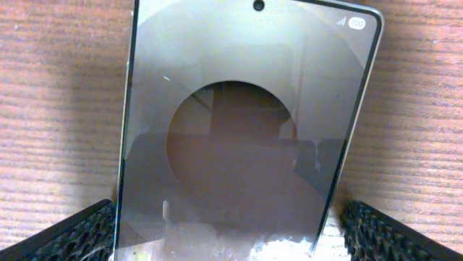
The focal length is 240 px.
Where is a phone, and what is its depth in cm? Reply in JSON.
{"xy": [249, 68], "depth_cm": 8.2}
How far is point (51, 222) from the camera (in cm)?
9.8
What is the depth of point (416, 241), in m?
0.064
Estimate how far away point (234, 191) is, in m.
0.093
